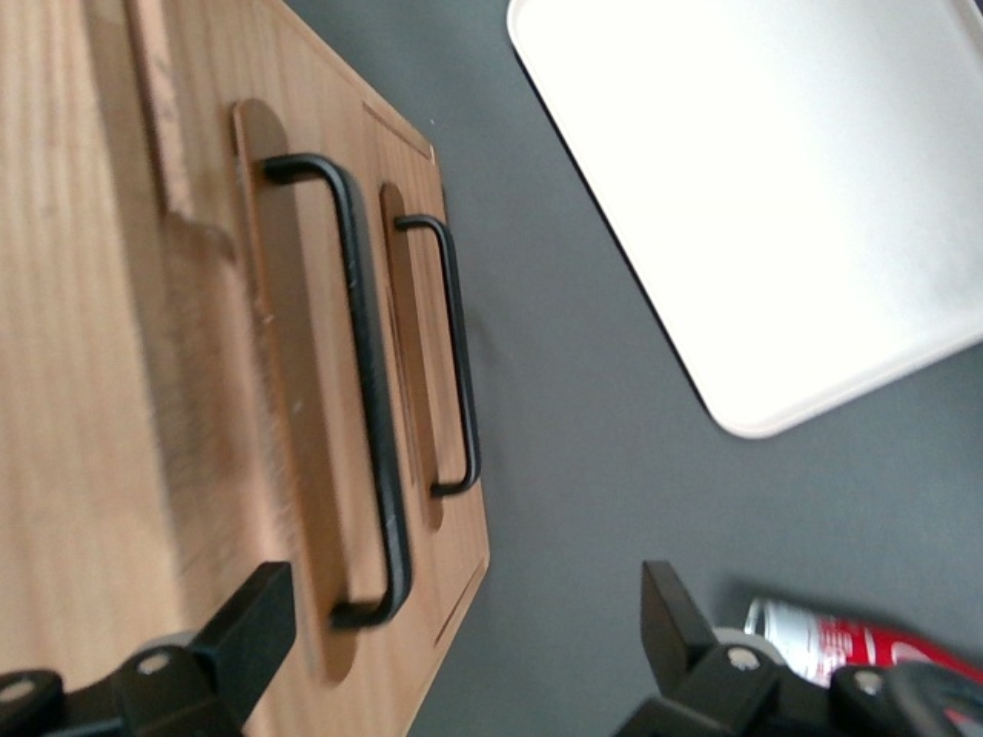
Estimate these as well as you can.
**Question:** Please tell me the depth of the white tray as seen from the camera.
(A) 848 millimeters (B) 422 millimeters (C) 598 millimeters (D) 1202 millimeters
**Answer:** B

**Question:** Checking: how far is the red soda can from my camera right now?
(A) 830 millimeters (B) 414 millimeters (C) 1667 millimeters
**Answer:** B

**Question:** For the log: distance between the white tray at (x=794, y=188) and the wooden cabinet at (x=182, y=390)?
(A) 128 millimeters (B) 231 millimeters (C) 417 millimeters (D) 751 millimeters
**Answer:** C

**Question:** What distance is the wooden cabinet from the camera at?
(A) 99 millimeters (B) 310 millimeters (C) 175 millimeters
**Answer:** C

